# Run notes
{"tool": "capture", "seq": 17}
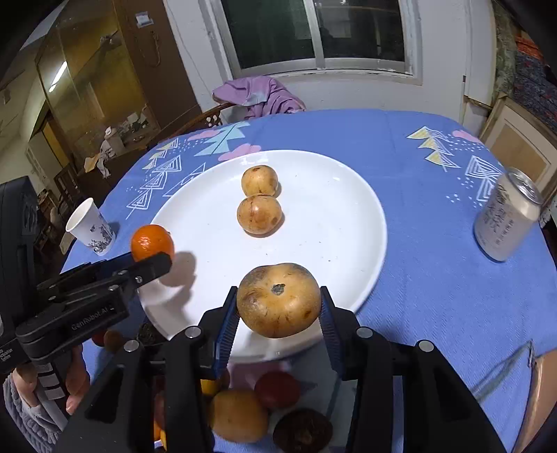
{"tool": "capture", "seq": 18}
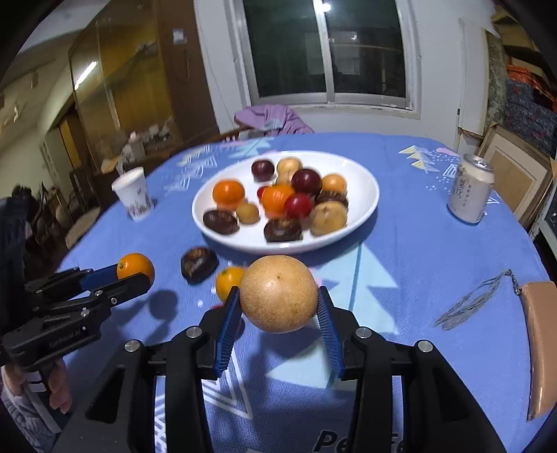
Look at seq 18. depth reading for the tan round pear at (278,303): 10 cm
